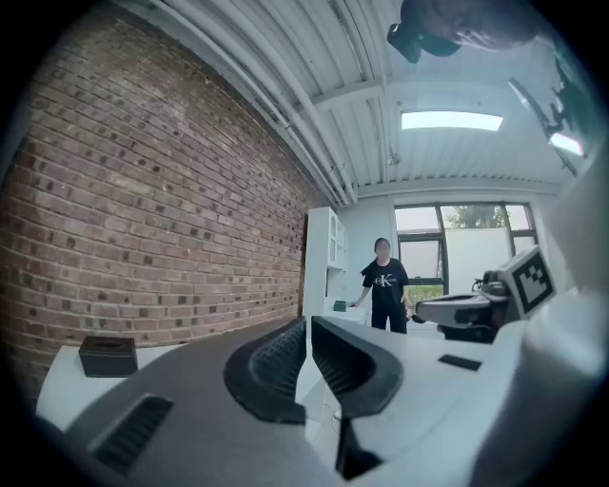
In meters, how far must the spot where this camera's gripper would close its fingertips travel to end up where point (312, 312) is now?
1.409

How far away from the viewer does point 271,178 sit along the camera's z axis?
1189 millimetres

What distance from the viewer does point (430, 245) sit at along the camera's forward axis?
220.9cm

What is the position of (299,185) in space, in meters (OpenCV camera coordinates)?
(-0.080, -0.694, 1.613)

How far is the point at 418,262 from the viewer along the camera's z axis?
7.379 ft

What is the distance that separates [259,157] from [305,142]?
70.7cm

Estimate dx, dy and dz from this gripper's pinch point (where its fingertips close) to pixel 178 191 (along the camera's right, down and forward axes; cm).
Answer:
(-64.6, -31.9, 44.1)

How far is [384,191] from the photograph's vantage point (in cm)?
238.1

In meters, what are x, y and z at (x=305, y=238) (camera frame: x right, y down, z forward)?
(-0.001, -0.076, 1.688)

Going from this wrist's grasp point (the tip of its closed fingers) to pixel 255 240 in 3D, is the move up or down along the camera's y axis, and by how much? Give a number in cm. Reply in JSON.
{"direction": "up", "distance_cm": 8.7}

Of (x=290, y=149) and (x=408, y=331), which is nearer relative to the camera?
(x=290, y=149)

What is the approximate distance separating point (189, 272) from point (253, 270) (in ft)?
1.448

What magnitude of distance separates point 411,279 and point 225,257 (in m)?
2.856

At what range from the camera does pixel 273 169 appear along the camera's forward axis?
1.215 metres

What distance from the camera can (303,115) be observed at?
113.7 centimetres

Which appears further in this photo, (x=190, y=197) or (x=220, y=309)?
(x=220, y=309)

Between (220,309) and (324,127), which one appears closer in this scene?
(220,309)

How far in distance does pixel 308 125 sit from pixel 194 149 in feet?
4.259

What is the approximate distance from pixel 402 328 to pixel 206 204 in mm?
2147

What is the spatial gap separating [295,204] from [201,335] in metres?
1.387

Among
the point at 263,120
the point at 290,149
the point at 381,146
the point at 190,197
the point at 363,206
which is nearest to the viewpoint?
the point at 190,197

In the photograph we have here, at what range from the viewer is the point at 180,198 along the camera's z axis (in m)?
0.562

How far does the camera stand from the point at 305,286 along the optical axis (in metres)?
1.463

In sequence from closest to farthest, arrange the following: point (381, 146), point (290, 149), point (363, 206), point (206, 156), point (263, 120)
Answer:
point (206, 156) → point (263, 120) → point (290, 149) → point (381, 146) → point (363, 206)

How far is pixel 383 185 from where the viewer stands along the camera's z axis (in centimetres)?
240.6

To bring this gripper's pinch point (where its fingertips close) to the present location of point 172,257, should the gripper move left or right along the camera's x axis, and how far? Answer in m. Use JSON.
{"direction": "left", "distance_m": 0.640}

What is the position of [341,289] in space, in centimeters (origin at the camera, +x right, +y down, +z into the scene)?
(50.9, 65.4, 199.1)
